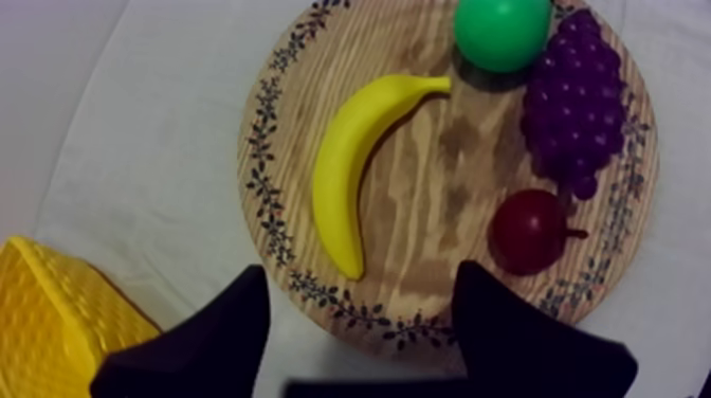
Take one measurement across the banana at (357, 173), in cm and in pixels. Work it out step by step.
True size ≈ 13.6 cm
Endpoints: (323, 246), (404, 75)
Size in pixels = √((404 − 323)² + (246 − 75)²) = 189 px
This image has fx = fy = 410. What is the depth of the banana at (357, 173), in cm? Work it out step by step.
Depth = focal length × true size ÷ size in pixels = 410 × 13.6 ÷ 189 = 29.5 cm
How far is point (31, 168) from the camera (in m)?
0.417
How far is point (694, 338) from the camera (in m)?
0.211
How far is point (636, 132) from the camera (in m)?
0.243
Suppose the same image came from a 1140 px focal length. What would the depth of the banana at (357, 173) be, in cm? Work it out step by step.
Depth = focal length × true size ÷ size in pixels = 1140 × 13.6 ÷ 189 = 82.0 cm
